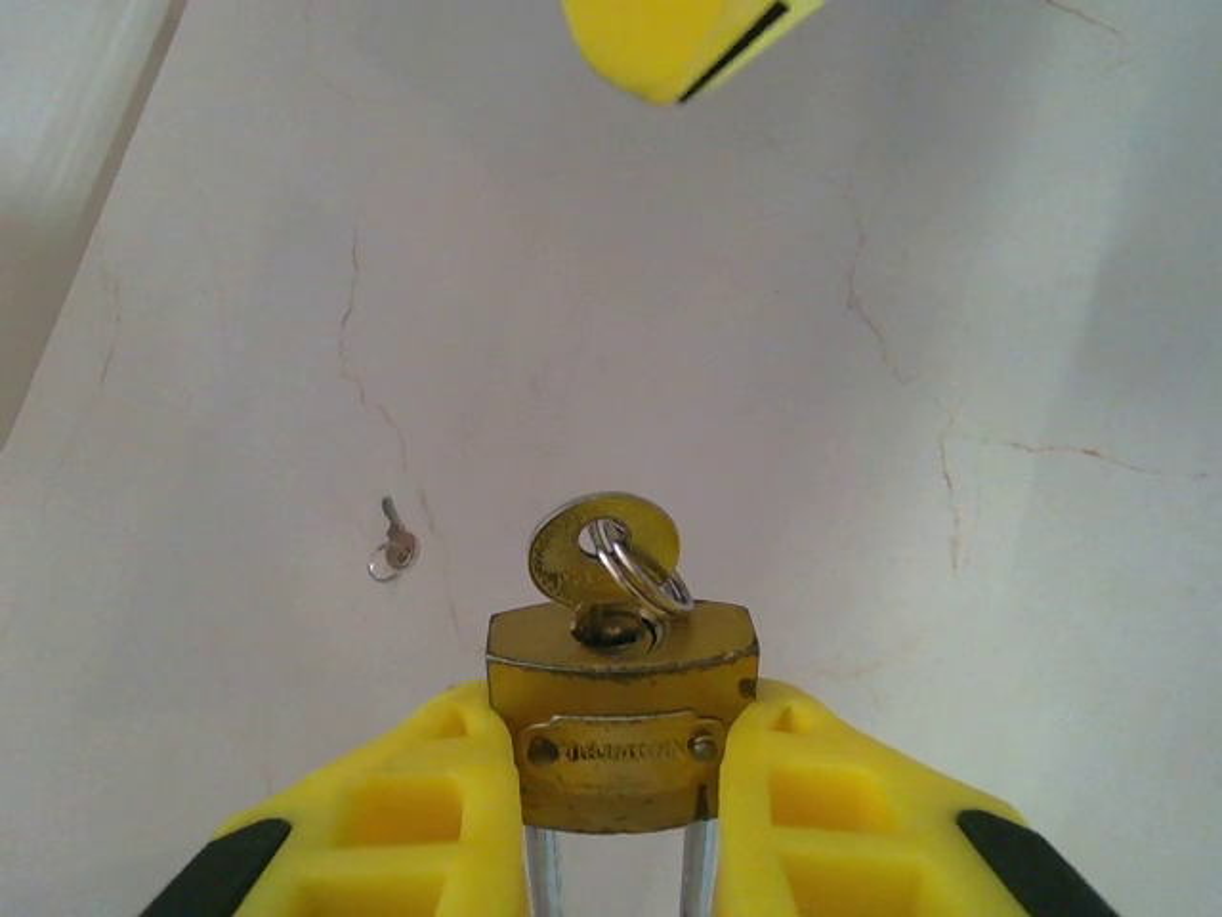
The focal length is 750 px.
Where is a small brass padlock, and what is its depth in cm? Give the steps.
Pixel: (621, 679)
Edges: (622, 495), (622, 831)
Size in the image = 831 - 495 = 336 px
Actual size ≈ 3.9 cm
Depth = focal length · actual size / size in the image = 750 · 3.9 / 336 = 8.7 cm
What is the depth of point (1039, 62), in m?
0.218
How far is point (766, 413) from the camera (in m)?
0.230
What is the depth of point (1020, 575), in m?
0.190
